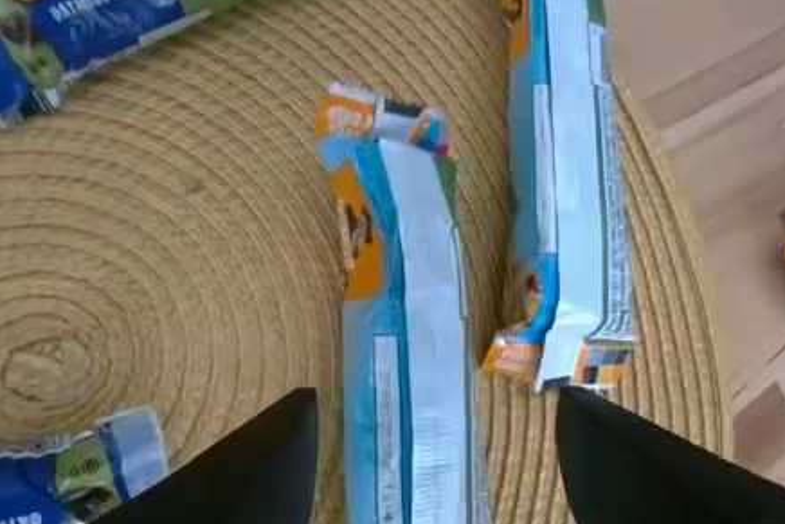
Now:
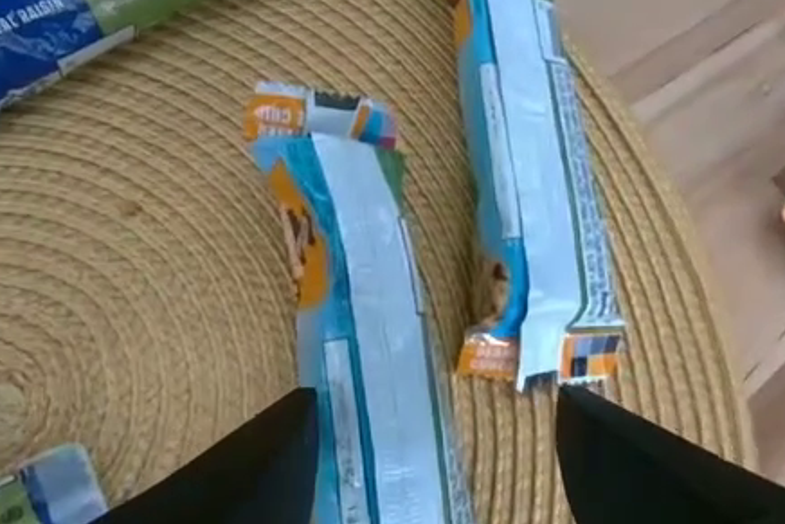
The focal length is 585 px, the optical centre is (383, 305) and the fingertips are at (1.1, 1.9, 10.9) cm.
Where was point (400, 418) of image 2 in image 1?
[437, 408]
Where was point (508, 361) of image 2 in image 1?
[529, 364]
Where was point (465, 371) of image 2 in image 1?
[488, 370]
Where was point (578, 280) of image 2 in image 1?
[602, 296]
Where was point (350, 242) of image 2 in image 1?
[408, 245]
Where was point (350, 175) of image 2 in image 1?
[410, 181]
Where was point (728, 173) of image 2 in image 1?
[740, 206]
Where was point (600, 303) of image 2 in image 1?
[618, 320]
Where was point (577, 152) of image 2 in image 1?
[613, 177]
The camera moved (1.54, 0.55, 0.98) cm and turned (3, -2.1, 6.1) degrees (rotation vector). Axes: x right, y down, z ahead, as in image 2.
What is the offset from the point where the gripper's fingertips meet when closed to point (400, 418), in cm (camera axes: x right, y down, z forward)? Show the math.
Same point in image 1: (437, 408)
Lens distortion: small
Corrected for the turn = (437, 408) rotated by (-3, 2.1, -6.1) degrees = (472, 433)
Disparity in x = 472 − 400 = 72 px
Pixels from centre = 472 − 383 = 89 px
Depth = (focal length × move right − pixels from centre × move ahead) / disparity = (585 × 1.54 − 89 × 0.98) / 72 = (900.9 − 87.22) / 72 = 813.68 / 72 = 11.3 cm
Right of the camera = (x − centre x) × depth / focal length = (400 − 383) × 11.3 / 585 = 0.3 cm
Down from the camera = (y − centre y) × depth / focal length = (418 − 305) × 11.3 / 585 = 2.2 cm
From the fingertips = (right, down, depth) − fingertips = (0.3, 2.2, 11.3) − (1.1, 1.9, 10.9) = (-0.8, 0.3, 0.4) cm
Is that point where the fingertips would close? yes
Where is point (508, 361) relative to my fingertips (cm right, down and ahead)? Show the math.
Same point in image 1: (529, 364)
Lens distortion: small
Corrected for the turn = (529, 364) rotated by (-3, 2.1, -6.1) degrees = (560, 379)
Disparity in x = 560 − 508 = 52 px
Pixels from centre = 560 − 383 = 177 px
Depth = (focal length × move right − pixels from centre × move ahead) / disparity = (585 × 1.54 − 177 × 0.98) / 52 = (900.9 − 173.46) / 52 = 727.44 / 52 = 14.0 cm
Right of the camera = (x − centre x) × depth / focal length = (508 − 383) × 14.0 / 585 = 3.0 cm
Down from the camera = (y − centre y) × depth / focal length = (361 − 305) × 14.0 / 585 = 1.3 cm
From the fingertips = (right, down, depth) − fingertips = (3.0, 1.3, 14.0) − (1.1, 1.9, 10.9) = (1.9, -0.6, 3.1) cm
Is that point where the fingertips would close? no
